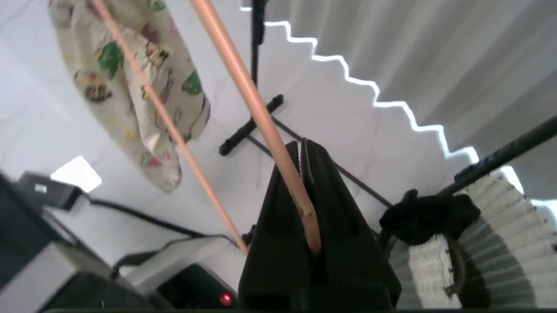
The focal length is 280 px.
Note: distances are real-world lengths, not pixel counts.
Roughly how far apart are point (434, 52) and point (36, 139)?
65.90 inches

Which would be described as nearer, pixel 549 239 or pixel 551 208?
pixel 549 239

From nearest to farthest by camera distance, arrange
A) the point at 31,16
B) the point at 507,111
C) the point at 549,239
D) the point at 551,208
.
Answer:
the point at 549,239
the point at 507,111
the point at 551,208
the point at 31,16

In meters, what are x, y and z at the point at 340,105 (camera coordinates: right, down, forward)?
(0.325, -0.251, 1.384)

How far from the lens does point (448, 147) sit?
4.305 feet

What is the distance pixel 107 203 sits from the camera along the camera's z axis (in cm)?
105.5

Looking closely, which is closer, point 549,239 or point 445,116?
point 549,239

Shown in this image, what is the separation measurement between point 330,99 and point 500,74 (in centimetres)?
67.6

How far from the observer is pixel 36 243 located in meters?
0.345

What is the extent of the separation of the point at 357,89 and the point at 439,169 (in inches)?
21.52

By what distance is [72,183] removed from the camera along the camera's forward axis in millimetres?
1076

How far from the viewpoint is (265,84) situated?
140.2cm

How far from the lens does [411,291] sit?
73.4 cm

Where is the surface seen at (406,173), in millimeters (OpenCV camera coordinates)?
(587, 77, 1246)

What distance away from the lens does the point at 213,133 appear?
1.251 metres

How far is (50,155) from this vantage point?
1.120 metres

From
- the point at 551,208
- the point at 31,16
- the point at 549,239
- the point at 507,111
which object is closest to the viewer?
the point at 549,239

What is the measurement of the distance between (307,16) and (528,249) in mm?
1292

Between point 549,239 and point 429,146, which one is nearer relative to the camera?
point 549,239

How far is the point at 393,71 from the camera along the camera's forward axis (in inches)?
50.92

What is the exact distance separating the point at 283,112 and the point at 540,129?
0.956 metres

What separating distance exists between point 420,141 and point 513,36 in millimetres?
534

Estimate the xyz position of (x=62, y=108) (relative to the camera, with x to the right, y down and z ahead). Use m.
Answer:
(-0.937, -0.212, 1.226)
